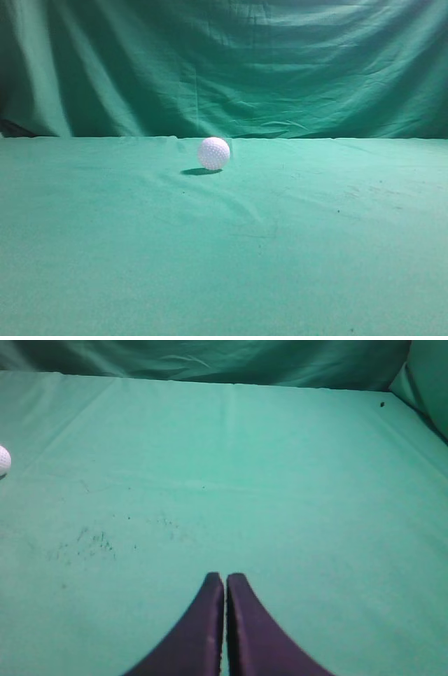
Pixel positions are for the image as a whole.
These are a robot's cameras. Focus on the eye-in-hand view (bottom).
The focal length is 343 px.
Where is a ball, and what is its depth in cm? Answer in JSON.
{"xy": [2, 460], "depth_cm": 40.1}
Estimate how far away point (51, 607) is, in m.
0.273
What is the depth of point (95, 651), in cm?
24.5
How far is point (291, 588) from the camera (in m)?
0.290
